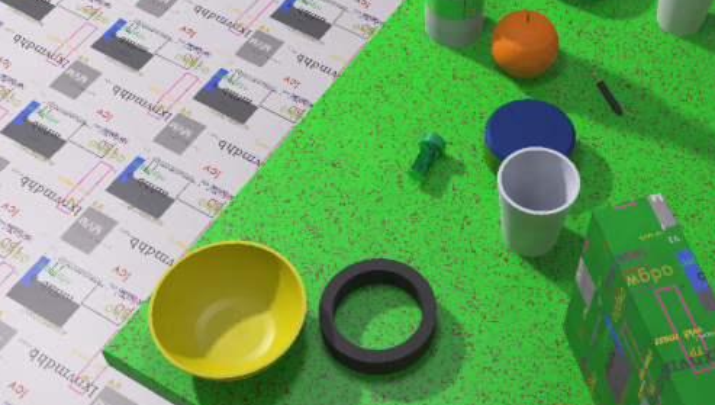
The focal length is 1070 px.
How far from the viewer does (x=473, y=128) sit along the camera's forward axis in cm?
102.7

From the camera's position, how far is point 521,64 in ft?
3.355

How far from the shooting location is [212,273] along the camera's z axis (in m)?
0.920

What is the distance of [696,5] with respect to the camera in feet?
3.413

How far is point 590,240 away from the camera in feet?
2.523

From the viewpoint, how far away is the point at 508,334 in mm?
899

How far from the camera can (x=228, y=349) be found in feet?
2.947

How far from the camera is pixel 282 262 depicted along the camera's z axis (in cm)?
89.7

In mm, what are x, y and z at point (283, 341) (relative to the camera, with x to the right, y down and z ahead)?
(-61, 115, 885)

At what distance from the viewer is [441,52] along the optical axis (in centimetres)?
108.4
